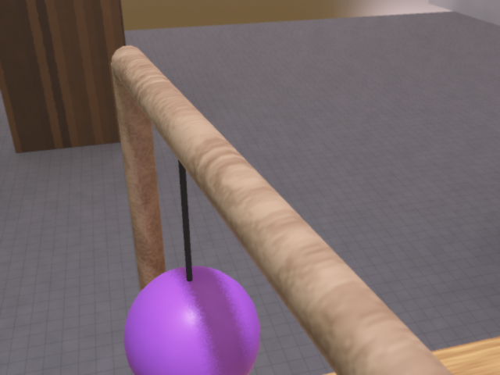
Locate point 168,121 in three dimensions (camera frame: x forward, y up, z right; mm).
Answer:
(167, 21, -26)

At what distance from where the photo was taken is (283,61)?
372.8cm

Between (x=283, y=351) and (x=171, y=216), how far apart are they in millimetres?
775

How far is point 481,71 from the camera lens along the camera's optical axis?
3.565 metres

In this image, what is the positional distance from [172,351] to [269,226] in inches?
4.05

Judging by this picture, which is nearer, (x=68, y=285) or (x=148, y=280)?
(x=148, y=280)

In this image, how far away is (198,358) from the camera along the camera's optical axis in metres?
0.198

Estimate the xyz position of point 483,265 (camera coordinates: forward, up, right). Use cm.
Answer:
(181.1, -26.3, 78.9)

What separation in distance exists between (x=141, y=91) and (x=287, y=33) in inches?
172.00

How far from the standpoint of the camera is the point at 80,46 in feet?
7.657

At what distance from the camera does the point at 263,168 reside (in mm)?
2390

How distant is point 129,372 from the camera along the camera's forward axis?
1.417m

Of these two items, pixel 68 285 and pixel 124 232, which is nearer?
pixel 68 285

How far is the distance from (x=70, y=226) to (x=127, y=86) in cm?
190.2

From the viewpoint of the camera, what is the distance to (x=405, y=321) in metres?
1.583

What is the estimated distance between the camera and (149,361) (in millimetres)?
201

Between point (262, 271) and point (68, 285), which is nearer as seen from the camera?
point (262, 271)
